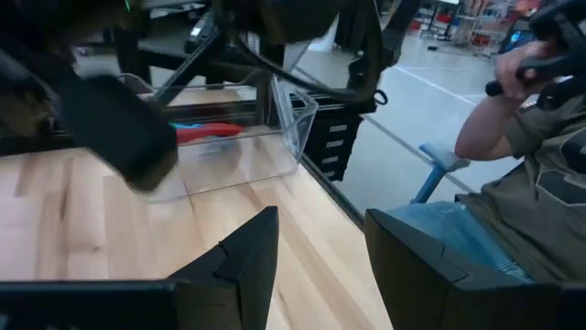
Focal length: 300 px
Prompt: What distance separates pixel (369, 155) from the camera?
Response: 217.0 centimeters.

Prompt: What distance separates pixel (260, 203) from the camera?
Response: 39.0 centimeters.

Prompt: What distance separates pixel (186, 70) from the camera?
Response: 46.0 centimeters.

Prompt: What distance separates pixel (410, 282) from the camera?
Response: 7.3 centimeters.

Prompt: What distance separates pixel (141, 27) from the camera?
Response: 66.9 centimeters.

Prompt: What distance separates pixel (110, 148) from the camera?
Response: 9.8 centimeters.

